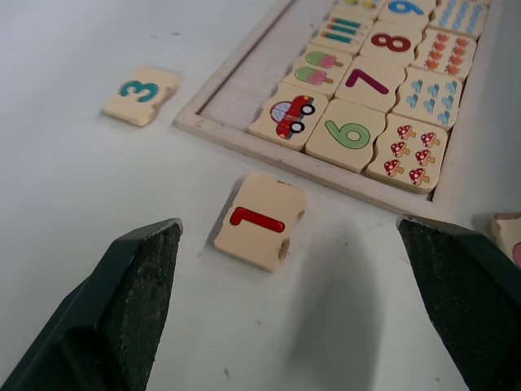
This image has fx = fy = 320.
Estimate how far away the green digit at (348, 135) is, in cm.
14.4
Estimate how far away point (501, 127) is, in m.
0.148
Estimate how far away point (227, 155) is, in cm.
14.5
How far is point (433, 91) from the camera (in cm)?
15.5
